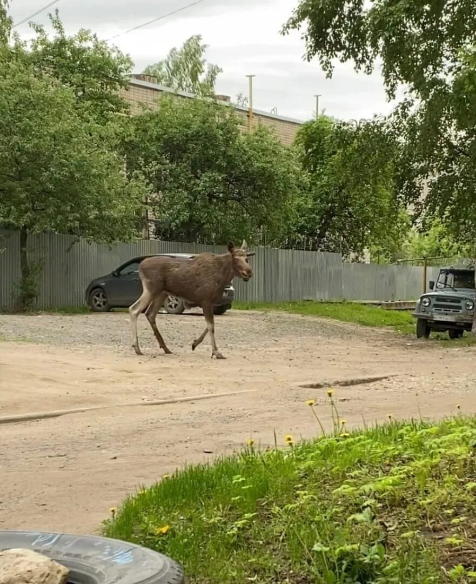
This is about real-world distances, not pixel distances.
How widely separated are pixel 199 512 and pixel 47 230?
2149cm

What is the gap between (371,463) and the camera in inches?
220

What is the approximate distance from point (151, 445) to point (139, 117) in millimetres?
27855

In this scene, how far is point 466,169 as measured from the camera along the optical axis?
76.7 feet

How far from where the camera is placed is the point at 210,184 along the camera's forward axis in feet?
107

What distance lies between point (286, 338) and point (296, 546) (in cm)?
1757

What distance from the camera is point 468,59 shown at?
59.9ft

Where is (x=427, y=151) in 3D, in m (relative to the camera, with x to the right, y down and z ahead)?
(4.72, -3.50, 22.73)

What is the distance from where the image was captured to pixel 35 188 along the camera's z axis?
25547mm

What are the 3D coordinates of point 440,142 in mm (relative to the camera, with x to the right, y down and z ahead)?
(5207, -3840, 23469)

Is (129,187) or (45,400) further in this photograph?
(129,187)

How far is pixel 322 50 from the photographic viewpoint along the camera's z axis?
74.6 feet

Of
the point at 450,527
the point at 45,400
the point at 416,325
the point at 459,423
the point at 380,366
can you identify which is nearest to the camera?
the point at 450,527

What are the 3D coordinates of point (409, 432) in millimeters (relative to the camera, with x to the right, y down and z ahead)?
(1259, 1030, 6711)

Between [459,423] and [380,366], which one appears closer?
[459,423]

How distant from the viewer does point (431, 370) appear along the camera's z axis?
15883 millimetres

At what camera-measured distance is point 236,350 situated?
18.5m

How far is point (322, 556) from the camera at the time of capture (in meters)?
4.23

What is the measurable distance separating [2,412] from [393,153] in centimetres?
1587

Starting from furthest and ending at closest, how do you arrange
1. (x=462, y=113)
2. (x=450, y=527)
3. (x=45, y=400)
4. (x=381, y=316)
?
1. (x=381, y=316)
2. (x=462, y=113)
3. (x=45, y=400)
4. (x=450, y=527)

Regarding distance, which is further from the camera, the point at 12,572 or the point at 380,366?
the point at 380,366

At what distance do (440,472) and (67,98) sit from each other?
23306 mm

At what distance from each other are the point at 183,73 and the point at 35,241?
31773 mm
